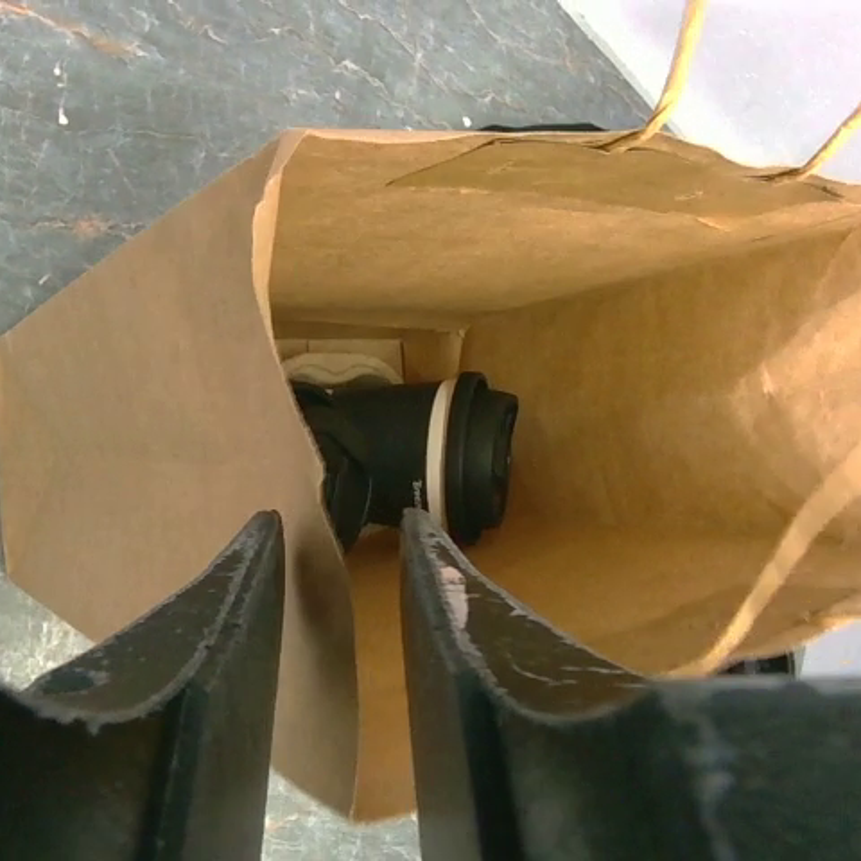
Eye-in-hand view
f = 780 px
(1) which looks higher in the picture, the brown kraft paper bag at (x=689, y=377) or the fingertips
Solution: The brown kraft paper bag at (x=689, y=377).
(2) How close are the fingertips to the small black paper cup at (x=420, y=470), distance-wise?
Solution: 0.222 meters.
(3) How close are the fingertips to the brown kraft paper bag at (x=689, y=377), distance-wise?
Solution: 0.246 meters.
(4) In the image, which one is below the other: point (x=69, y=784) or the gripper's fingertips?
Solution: Point (x=69, y=784).
